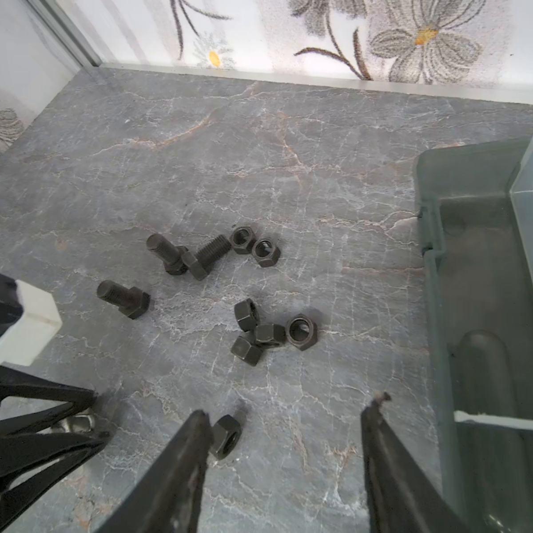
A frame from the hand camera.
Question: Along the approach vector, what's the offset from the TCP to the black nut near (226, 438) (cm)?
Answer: 5.8 centimeters.

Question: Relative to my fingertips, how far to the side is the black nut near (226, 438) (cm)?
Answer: Left by 3.2 centimeters.

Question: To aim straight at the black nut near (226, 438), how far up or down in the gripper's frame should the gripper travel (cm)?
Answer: Down by 9.2 centimeters.

